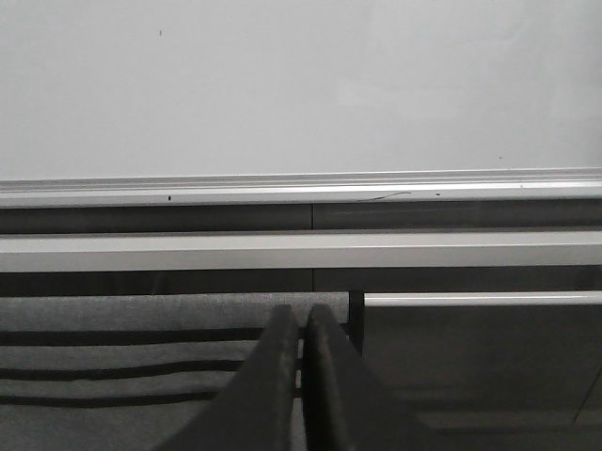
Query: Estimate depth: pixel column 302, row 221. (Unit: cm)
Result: The depth is 30.6 cm.
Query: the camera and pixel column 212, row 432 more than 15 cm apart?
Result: Nope
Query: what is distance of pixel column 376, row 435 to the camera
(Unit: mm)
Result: It's 64 mm away.
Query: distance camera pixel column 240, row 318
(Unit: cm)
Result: I'd say 34.6 cm.
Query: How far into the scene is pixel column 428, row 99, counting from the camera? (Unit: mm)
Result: It's about 252 mm away.
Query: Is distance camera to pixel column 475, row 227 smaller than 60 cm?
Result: Yep
